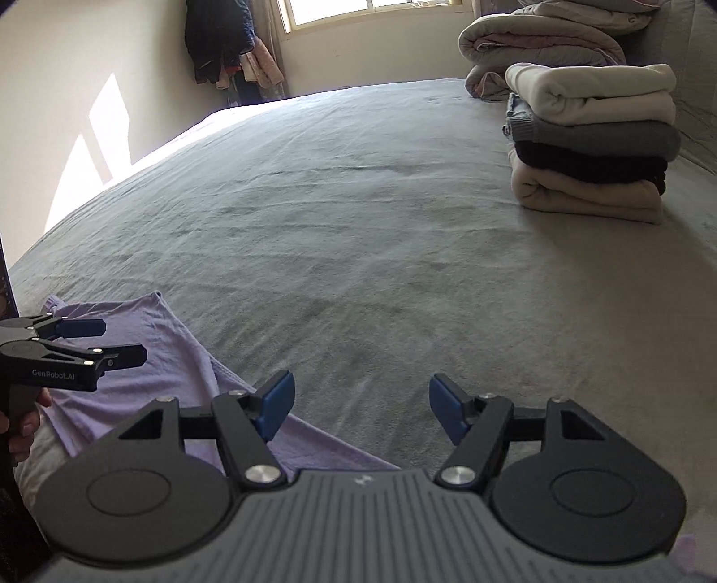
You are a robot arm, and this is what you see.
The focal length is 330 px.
(1) Looking at this photo, is the point at (354, 144) or the point at (228, 359) farther from where the picture was taken?
Solution: The point at (354, 144).
(2) What's the range from the camera to the point at (131, 289)? Roughly is fine.
Solution: 0.37 m.
(3) is the point at (326, 408) closer than 0.4 m to the camera
Yes or no?
Solution: Yes.
